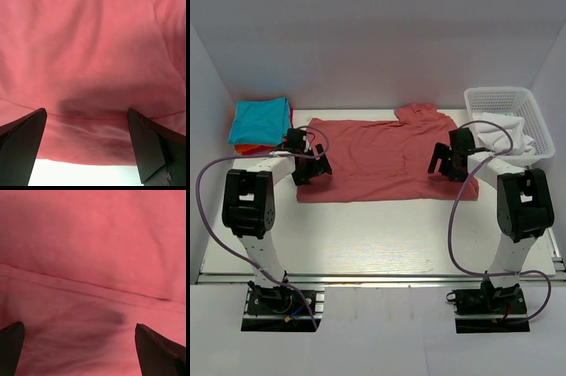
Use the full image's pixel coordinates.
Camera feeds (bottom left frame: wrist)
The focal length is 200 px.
Query: fingertips to the shirt at pixel (104, 232), forward component along the tool axis only?
Result: 0.047 m.
Query: To grab the shirt at pixel (104, 232), do I steer left or right?
Result: Right.
